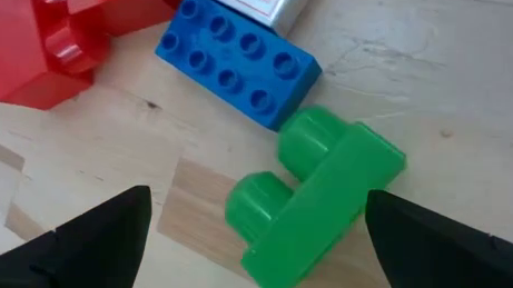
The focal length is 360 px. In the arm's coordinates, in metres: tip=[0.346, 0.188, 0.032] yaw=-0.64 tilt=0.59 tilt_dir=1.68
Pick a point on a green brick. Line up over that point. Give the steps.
Green brick: at (316, 208)
Spot straight below the gripper: (281, 196)
Error right in the image ≈ 0.013 m
Error up in the image ≈ -0.003 m
Image right, in the arm's axes = (cos(yaw), sin(yaw)) = (cos(-0.64), sin(-0.64)) = (0.802, -0.597)
Image up, in the arm's axes = (-sin(yaw), cos(yaw)) = (0.597, 0.802)
Move = error right × image right + error up × image up = 0.013 × (0.802, -0.597) + (-0.003) × (0.597, 0.802) = (0.009, -0.010) m
Goal = tip + move = (0.346, 0.188) + (0.009, -0.010) = (0.355, 0.178) m
Length of the move = √(0.009² + (-0.010)²) = 0.013 m
Lined up before moving (within 0.02 m)? 0.013 < 0.02, so yes
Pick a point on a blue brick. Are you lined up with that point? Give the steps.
Blue brick: at (239, 58)
Spot straight below the gripper: (281, 196)
Error right in the image ≈ -0.019 m
Error up in the image ≈ 0.053 m
Image right, in the arm's axes = (cos(yaw), sin(yaw)) = (cos(-0.64), sin(-0.64)) = (0.802, -0.597)
Image up, in the arm's axes = (-sin(yaw), cos(yaw)) = (0.597, 0.802)
Move = error right × image right + error up × image up = -0.019 × (0.802, -0.597) + 0.053 × (0.597, 0.802) = (0.016, 0.054) m
Goal = tip + move = (0.346, 0.188) + (0.016, 0.054) = (0.362, 0.242) m
Length of the move = √(0.016² + 0.054²) = 0.056 m
Lined up (within 0.02 m)? 0.056 ≥ 0.02, so no
